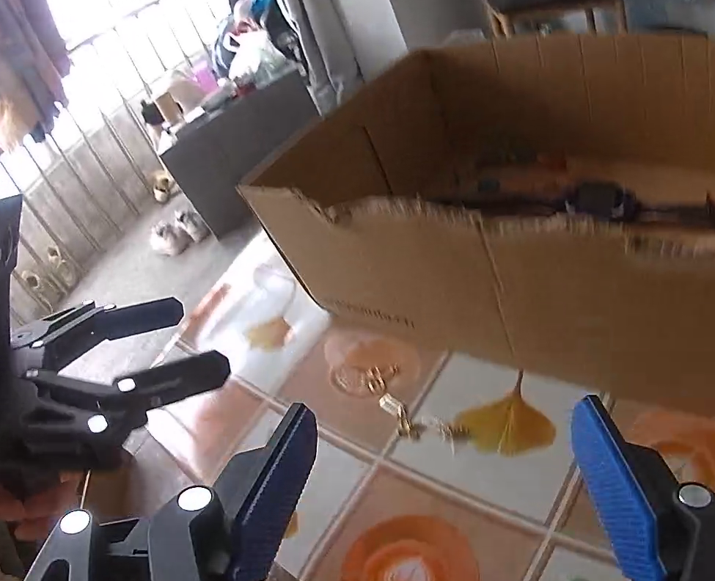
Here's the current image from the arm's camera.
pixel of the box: (592,318)
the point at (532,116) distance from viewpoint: 33 cm.
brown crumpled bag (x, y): No brown crumpled bag visible.
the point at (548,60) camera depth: 29 cm.
